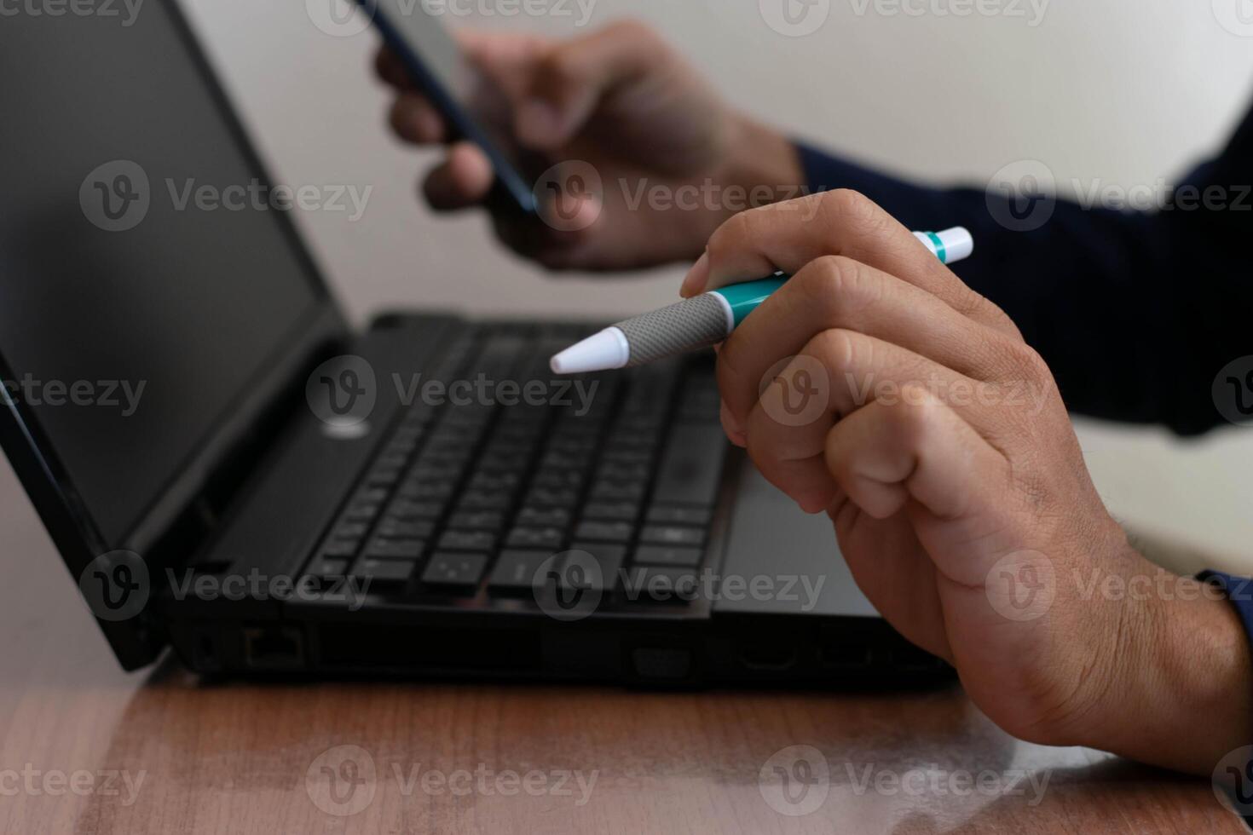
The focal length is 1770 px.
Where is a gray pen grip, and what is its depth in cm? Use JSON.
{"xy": [676, 330], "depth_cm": 49.0}
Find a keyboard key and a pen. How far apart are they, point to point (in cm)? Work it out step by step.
Keyboard key: pixel (690, 466), depth ≈ 62.0 cm
Pen: pixel (706, 317), depth ≈ 49.5 cm
Difference across the image ≈ 4.5 cm
Depth difference = 62.0 − 49.5 = 12.5 cm
Straight-line distance = √(difference across the image² + depth difference²) = √(4.5² + 12.5²) = 13.3 cm
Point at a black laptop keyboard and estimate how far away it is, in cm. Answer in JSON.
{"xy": [539, 480], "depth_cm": 60.3}
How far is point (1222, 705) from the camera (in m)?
0.500
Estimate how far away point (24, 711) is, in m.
0.544
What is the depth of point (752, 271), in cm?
50.6
